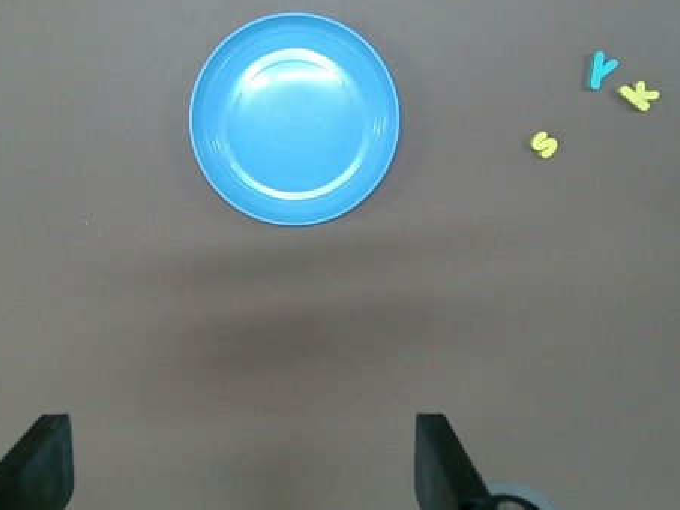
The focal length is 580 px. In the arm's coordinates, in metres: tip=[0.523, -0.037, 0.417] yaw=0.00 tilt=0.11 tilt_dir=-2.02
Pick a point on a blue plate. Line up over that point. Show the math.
Blue plate: at (296, 111)
Going straight down, the gripper lands at: (292, 191)
Gap right in the picture ≈ 0.005 m
Gap up in the picture ≈ 0.078 m
Picture right, in the arm's axes = (cos(yaw), sin(yaw)) = (cos(0.00), sin(0.00)) = (1.000, 0.000)
Picture up, in the arm's axes = (-sin(yaw), cos(yaw)) = (0.000, 1.000)
Move = gap right · picture right + gap up · picture up = 0.005 · (1.000, 0.000) + 0.078 · (0.000, 1.000) = (0.005, 0.078) m
Goal = tip + move = (0.523, -0.037) + (0.005, 0.078) = (0.528, 0.041) m
Distance to move = √(0.005² + 0.078²) = 0.078 m
Lined up before moving (within 0.02 m)? 0.078 ≥ 0.02, so no
